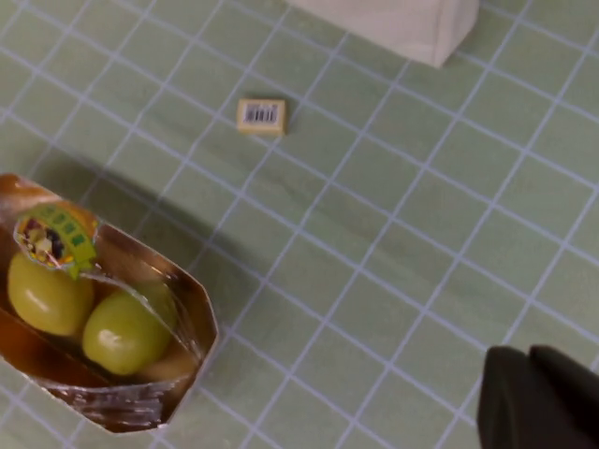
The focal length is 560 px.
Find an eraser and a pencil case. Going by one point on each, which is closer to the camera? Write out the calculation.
Eraser: pixel (260, 116), depth: about 39.0 cm
Pencil case: pixel (402, 22), depth: about 33.4 cm
Comparison: 33.4 < 39.0
Closer to the camera: pencil case
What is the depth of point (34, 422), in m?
0.370
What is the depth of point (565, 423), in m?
0.086
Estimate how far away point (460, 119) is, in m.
0.373
